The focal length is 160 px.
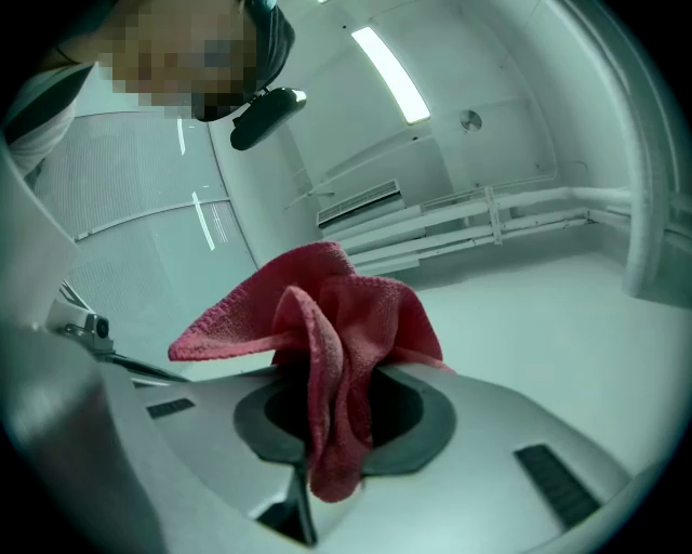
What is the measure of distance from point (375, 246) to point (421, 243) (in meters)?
0.359

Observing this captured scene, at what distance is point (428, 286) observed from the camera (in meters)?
1.197

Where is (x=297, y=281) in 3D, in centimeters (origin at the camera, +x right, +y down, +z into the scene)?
(-3.2, 0.3, 9.9)

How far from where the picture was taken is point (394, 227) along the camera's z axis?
1162 millimetres

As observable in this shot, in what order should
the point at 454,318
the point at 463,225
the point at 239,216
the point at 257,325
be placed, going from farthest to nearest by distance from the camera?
the point at 239,216
the point at 463,225
the point at 454,318
the point at 257,325

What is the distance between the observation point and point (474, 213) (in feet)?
2.980

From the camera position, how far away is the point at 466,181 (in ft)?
3.774

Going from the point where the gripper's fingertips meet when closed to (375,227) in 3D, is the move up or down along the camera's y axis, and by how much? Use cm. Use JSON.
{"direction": "up", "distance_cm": 44.3}

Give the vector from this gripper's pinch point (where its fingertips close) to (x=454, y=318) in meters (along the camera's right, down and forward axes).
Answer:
(0.588, 0.179, 0.685)

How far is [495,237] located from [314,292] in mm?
1311

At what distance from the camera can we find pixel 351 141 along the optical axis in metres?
1.404

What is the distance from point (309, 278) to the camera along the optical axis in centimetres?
10.0

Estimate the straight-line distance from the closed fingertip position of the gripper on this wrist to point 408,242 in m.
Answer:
1.202

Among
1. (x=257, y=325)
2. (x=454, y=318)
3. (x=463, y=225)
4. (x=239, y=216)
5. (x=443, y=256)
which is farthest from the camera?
(x=443, y=256)

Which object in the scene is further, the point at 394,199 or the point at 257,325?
the point at 394,199

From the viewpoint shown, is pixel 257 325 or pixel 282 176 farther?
pixel 282 176

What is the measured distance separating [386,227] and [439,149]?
0.936m

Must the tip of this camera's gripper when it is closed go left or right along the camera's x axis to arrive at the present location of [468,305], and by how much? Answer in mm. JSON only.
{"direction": "right", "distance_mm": 707}

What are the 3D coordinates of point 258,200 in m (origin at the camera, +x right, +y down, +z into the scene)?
(-0.901, -0.761, 1.442)

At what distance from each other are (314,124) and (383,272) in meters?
1.805

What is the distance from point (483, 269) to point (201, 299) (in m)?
2.117

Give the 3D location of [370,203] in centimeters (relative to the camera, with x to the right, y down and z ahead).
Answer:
(17.6, -58.5, 125.2)

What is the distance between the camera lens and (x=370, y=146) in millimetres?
1375

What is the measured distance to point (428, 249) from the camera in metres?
1.143

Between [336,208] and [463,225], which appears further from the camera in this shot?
[336,208]

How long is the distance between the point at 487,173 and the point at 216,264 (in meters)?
2.394

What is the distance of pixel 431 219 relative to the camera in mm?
1038
